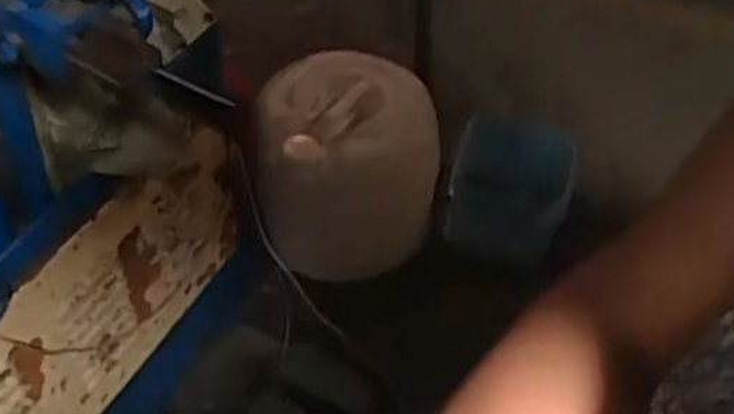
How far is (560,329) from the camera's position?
38.3 centimetres

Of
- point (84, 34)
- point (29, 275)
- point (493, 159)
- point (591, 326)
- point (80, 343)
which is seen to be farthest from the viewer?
point (493, 159)

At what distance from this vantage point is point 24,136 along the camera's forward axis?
92.0 centimetres

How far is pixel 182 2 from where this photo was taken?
3.478ft

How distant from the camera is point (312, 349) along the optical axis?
4.987 ft

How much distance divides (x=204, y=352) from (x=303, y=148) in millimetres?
372

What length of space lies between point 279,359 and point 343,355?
0.114 metres

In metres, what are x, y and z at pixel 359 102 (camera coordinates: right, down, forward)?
(-0.013, -0.178, 1.505)

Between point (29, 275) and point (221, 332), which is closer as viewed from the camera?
point (29, 275)

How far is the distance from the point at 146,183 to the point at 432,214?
2.180 feet

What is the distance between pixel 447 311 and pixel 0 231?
0.855m

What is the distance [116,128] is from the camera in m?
1.010

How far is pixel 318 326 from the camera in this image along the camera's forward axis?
5.072 ft

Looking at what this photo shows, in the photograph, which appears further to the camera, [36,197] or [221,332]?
[221,332]

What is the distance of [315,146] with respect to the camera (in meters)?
1.483

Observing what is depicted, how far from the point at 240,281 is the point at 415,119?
0.411m

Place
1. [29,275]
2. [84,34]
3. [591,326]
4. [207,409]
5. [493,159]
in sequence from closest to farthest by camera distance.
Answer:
[591,326] < [84,34] < [29,275] < [207,409] < [493,159]

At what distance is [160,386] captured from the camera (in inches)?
55.16

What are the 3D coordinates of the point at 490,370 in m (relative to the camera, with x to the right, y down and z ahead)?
(0.053, 0.070, 0.384)

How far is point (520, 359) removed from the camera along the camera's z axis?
0.381m

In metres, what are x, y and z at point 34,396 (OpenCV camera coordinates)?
(-0.380, 0.216, 1.014)

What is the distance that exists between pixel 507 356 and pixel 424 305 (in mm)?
1211
